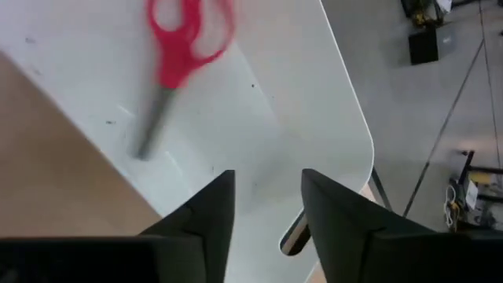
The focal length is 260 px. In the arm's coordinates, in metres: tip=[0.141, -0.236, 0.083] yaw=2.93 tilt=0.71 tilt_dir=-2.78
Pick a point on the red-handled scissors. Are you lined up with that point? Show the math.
Red-handled scissors: pixel (181, 63)
Spot straight below the gripper: (187, 166)
Error right in the picture ≈ -0.007 m
Error up in the picture ≈ 0.073 m
Picture right, in the arm's axes = (cos(yaw), sin(yaw)) = (cos(2.93), sin(2.93)) = (-0.978, 0.210)
Picture up, in the arm's axes = (-sin(yaw), cos(yaw)) = (-0.210, -0.978)
Move = error right · picture right + error up · picture up = -0.007 · (-0.978, 0.210) + 0.073 · (-0.210, -0.978) = (-0.008, -0.073) m
Target = tip + move = (0.141, -0.236) + (-0.008, -0.073) = (0.133, -0.309) m
Distance to move = √((-0.008)² + (-0.073)²) = 0.073 m
Lined up (within 0.02 m)? 0.073 ≥ 0.02, so no
